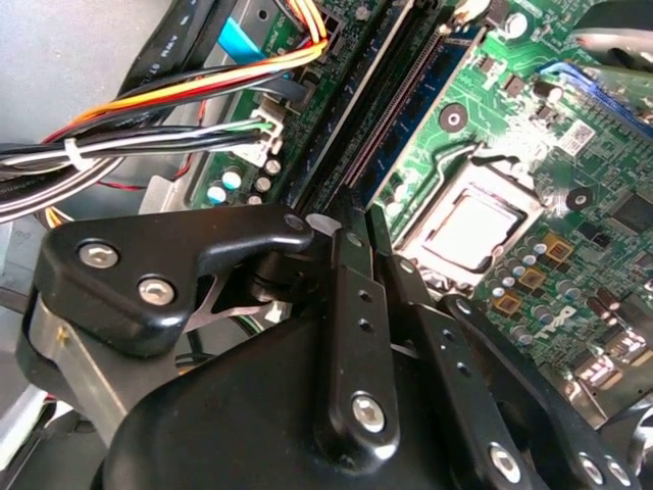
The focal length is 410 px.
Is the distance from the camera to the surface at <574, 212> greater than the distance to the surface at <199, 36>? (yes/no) yes
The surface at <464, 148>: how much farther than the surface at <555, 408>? around 7.9cm
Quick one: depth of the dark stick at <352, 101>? around 14.1cm
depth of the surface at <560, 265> around 20.2cm
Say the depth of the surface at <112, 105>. around 11.1cm
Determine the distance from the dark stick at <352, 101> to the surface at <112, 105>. around 7.6cm
